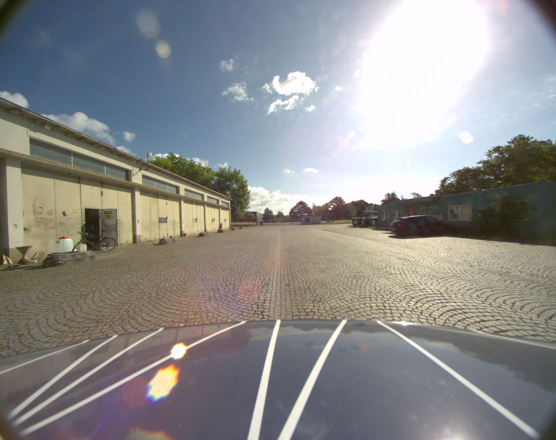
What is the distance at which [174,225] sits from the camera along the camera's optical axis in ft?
57.8

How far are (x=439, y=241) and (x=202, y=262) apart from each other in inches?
507

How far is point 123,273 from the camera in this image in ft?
20.4

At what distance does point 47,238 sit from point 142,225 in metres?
5.58

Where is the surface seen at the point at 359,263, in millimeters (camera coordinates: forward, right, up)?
(6804, 2812, -1452)

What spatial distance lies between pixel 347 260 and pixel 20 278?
10.2 metres

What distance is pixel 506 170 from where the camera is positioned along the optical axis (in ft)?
109

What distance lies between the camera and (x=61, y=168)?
326 inches

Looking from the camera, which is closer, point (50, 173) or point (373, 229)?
point (50, 173)

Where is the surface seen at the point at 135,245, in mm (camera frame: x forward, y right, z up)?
(12668, -9334, -1531)

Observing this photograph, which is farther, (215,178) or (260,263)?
(215,178)

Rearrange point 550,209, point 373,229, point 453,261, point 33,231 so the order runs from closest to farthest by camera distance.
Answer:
point 453,261, point 33,231, point 550,209, point 373,229

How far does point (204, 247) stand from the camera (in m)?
11.7

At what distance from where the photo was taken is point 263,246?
1223 centimetres

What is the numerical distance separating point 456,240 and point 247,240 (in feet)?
44.4

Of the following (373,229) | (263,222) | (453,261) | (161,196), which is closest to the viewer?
(453,261)

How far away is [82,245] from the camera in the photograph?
28.6 feet

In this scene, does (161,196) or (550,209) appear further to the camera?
(161,196)

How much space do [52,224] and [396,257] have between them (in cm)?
1437

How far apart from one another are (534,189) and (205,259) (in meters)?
17.3

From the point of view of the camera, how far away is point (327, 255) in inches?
342

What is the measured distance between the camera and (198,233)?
22.6 m

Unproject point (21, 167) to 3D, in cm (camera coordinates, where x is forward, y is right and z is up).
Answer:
(736, -972, 206)
